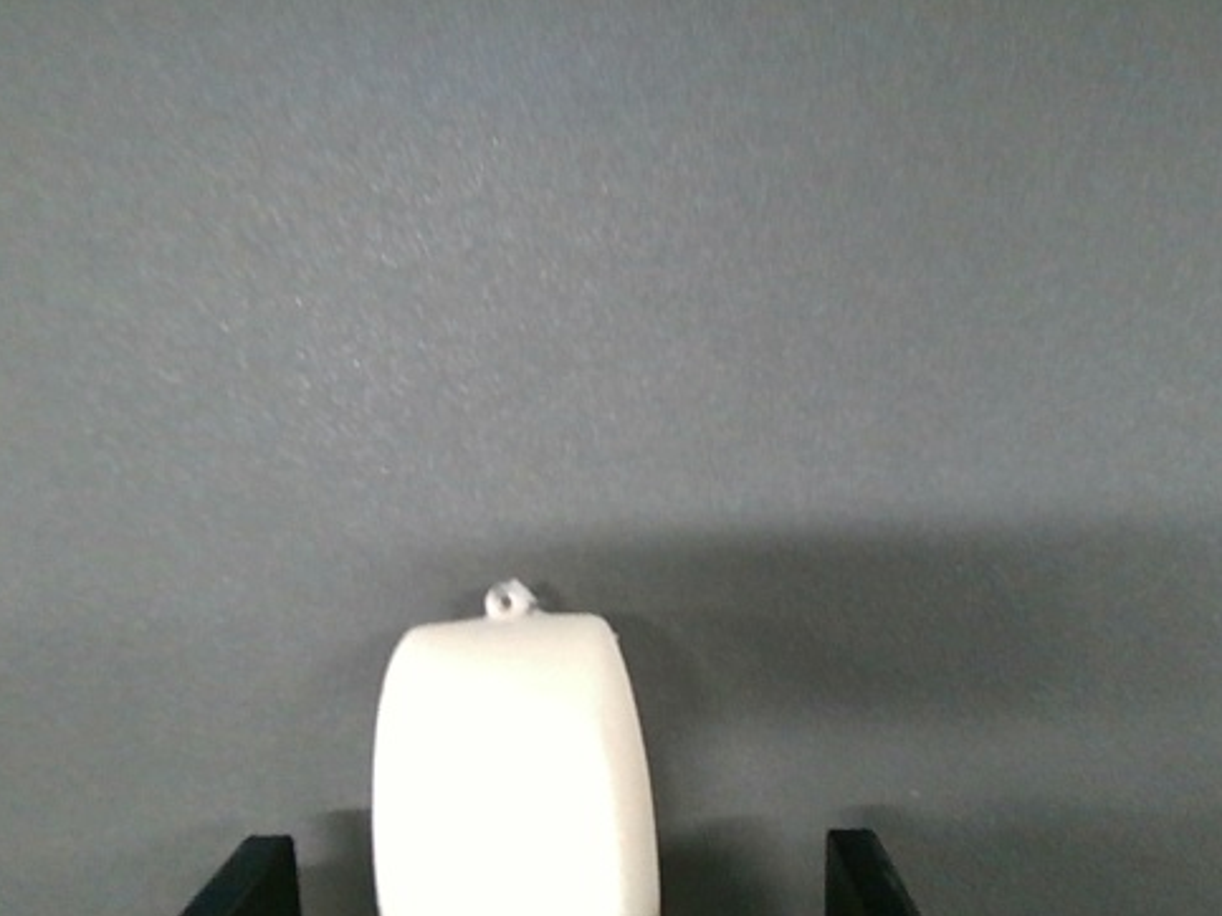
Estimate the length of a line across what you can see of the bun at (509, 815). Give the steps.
True size ~ 3.7 cm
Edges: (372, 825), (652, 806)
Apparent size = sqrt((652 - 372)**2 + (825 - 806)**2) = 281 px
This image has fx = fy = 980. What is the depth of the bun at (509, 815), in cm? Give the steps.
Distance = focal length * true size / apparent size = 980 * 3.7 / 281 = 12.9 cm
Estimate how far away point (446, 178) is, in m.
0.152
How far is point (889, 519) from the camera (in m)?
0.153
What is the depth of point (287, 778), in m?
0.159
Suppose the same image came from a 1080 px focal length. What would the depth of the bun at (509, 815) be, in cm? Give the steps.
Distance = focal length * true size / apparent size = 1080 * 3.7 / 281 = 14.2 cm
